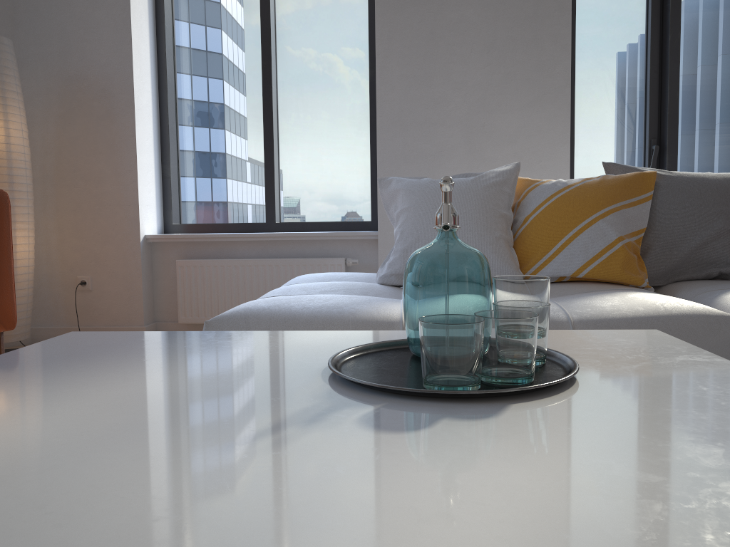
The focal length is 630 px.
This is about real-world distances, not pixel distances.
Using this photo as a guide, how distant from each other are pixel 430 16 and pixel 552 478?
10.3ft

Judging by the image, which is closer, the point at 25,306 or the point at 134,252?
the point at 25,306

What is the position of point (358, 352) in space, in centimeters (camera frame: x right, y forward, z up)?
(-1, 94, -12)

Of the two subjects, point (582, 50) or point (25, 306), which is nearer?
point (25, 306)

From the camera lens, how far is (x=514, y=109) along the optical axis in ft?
10.7

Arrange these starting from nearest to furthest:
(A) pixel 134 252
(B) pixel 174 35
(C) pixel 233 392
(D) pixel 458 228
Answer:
(C) pixel 233 392, (D) pixel 458 228, (A) pixel 134 252, (B) pixel 174 35

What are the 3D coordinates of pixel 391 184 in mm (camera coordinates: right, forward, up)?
(100, 2425, 340)

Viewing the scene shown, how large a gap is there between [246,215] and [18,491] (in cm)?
347

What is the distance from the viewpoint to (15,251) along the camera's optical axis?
3.00 m

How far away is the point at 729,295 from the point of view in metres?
1.77

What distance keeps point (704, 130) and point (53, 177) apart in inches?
145

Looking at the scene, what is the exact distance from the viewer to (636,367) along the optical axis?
0.85 m

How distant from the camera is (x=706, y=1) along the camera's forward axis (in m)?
3.61

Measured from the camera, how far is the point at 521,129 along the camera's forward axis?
3.28 metres

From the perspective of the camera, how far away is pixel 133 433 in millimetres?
606

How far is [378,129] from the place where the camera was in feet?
10.9

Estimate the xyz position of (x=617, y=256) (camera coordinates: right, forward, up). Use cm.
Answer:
(81, 203, 6)

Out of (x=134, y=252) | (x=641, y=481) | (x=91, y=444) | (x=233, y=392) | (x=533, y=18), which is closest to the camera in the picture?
(x=641, y=481)

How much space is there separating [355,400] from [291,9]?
3.53 meters

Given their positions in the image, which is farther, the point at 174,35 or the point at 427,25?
the point at 174,35

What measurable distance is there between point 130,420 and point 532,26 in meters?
3.14

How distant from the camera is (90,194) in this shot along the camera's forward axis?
11.3 ft

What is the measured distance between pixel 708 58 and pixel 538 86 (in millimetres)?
1174
